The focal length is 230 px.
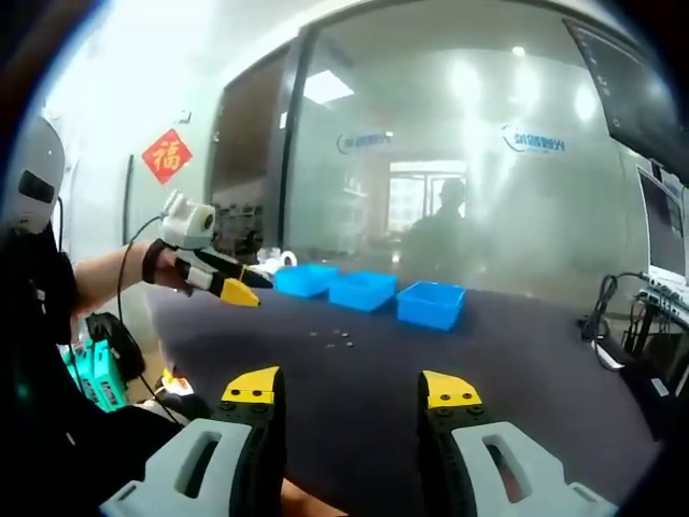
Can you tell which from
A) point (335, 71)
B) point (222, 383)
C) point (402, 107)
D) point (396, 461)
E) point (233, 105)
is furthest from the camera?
point (233, 105)

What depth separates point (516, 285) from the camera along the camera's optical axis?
2.004 ft

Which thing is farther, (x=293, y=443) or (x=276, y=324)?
(x=276, y=324)

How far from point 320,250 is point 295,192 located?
30.6 cm

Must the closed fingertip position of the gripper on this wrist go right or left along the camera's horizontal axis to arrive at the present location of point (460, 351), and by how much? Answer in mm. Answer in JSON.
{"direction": "right", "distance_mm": 148}

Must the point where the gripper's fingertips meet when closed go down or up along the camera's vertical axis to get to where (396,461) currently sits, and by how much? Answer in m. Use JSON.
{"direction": "down", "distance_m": 0.101}

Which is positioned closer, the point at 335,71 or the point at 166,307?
the point at 166,307

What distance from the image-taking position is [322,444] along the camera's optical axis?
0.15 meters

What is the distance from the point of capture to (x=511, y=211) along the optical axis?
58.7 cm

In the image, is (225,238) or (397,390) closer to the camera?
(397,390)

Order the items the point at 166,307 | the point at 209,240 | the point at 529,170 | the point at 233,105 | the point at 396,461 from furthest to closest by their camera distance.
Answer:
the point at 233,105 → the point at 529,170 → the point at 166,307 → the point at 209,240 → the point at 396,461

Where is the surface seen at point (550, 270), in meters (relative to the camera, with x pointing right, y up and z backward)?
(0.629, -0.015, -0.542)

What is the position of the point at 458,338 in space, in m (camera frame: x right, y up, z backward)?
(0.173, -0.123, -0.348)

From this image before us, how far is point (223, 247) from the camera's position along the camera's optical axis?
150.0 cm

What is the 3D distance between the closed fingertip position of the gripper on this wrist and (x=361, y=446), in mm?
99

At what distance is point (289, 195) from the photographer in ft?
3.35

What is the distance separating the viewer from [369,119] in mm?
768

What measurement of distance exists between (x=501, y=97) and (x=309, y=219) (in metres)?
0.94

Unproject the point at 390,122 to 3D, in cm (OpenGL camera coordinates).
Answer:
(12.8, 54.3, -73.2)

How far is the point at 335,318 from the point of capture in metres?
0.43

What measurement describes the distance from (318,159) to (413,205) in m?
0.47

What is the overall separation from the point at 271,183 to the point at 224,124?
1032 mm

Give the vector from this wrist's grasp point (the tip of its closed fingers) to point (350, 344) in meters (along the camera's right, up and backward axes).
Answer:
(-0.020, -0.062, -0.205)

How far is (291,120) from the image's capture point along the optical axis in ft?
3.06

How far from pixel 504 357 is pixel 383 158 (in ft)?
2.43

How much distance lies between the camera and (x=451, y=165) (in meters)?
0.66

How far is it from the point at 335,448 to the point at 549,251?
77.3cm
